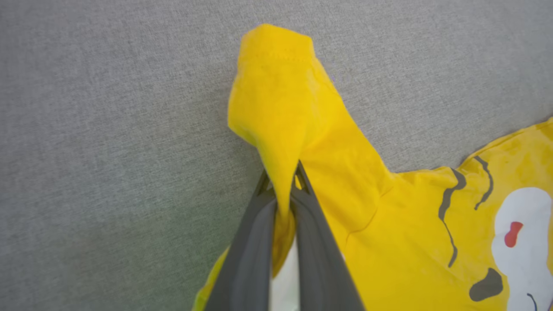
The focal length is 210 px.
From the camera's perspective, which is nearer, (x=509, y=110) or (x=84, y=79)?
(x=84, y=79)

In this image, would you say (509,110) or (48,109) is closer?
(48,109)

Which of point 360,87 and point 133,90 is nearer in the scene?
point 133,90

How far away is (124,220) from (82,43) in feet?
0.376

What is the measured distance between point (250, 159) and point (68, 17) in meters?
0.152

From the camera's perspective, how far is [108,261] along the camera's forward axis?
0.113 m

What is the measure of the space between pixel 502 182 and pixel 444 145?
55mm

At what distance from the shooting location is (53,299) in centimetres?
10.5

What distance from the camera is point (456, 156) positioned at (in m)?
0.168

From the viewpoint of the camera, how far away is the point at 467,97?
0.584ft

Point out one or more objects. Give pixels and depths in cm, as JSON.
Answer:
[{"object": "garment", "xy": [389, 225], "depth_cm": 13.9}]

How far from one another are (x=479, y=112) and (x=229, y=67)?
0.215m

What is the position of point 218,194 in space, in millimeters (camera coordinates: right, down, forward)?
(-35, 28, 129)

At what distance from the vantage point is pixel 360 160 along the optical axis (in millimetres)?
139

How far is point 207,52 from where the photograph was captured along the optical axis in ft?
0.467

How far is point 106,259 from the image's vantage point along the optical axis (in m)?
0.113

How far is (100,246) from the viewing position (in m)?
0.113

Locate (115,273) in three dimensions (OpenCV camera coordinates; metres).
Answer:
(-0.090, 0.071, 0.113)
